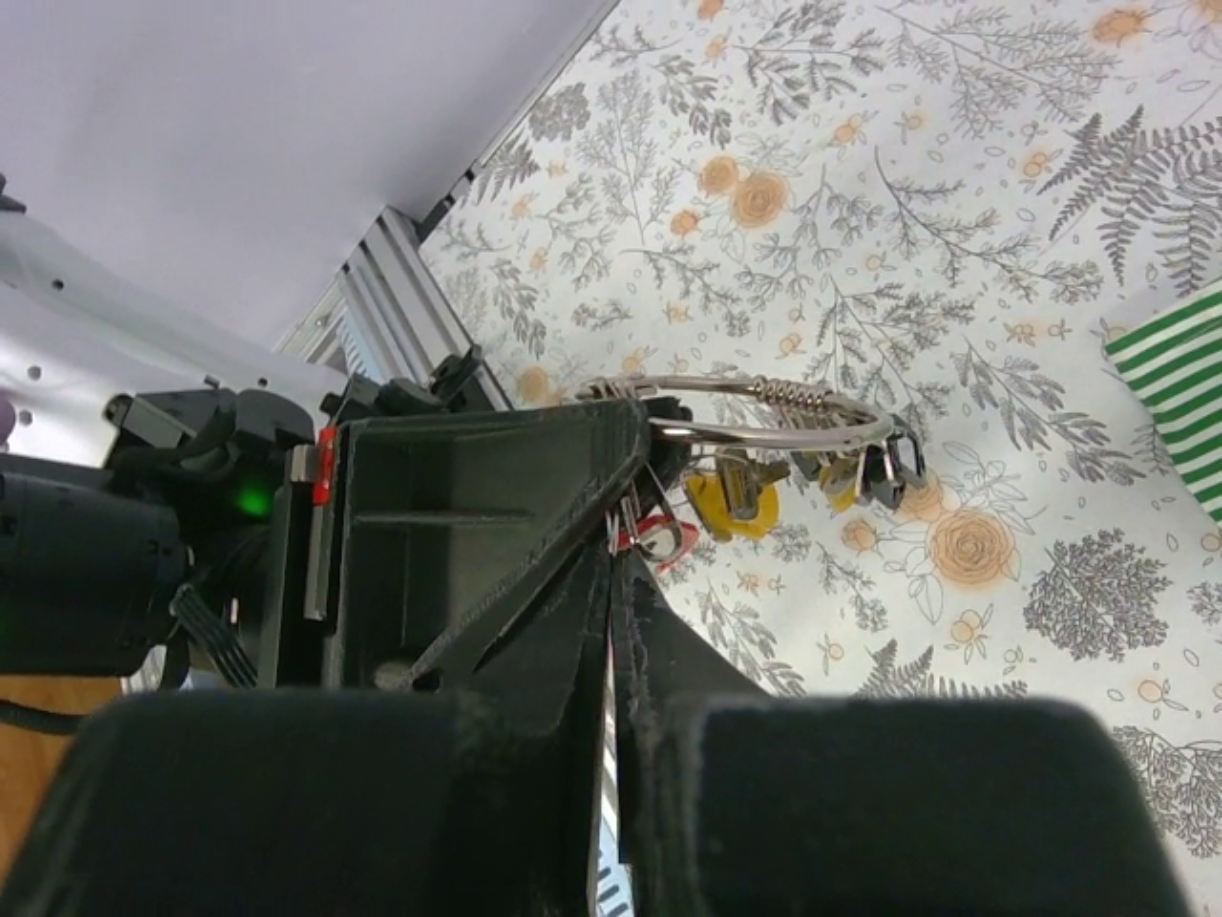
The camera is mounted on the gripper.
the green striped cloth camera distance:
32.7 centimeters
